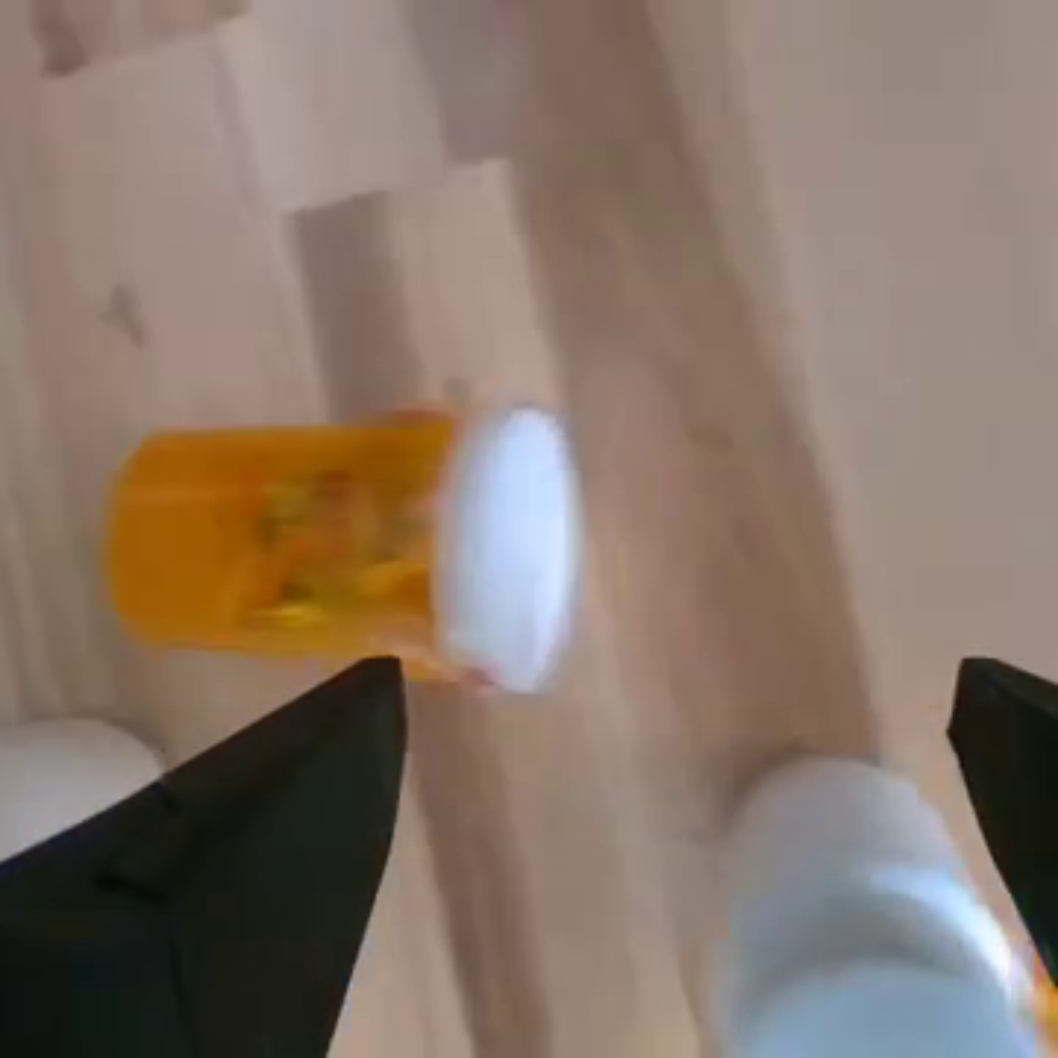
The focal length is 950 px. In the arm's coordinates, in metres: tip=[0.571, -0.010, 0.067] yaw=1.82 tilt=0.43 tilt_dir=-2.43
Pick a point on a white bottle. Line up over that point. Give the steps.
White bottle: pixel (865, 968)
Spot straight below the gripper: (733, 640)
Offset right in the picture ≈ 0.019 m
Offset up in the picture ≈ -0.031 m
Picture right, in the arm's axes = (cos(yaw), sin(yaw)) = (cos(1.82), sin(1.82)) = (-0.247, 0.969)
Picture up, in the arm's axes = (-sin(yaw), cos(yaw)) = (-0.969, -0.247)
Move = offset right · picture right + offset up · picture up = 0.019 · (-0.247, 0.969) + (-0.031) · (-0.969, -0.247) = (0.025, 0.026) m
Goal = tip + move = (0.571, -0.010) + (0.025, 0.026) = (0.596, 0.016) m
Length of the move = √(0.025² + 0.026²) = 0.036 m
Lined up before the move (within 0.02 m)? 0.036 ≥ 0.02, so no
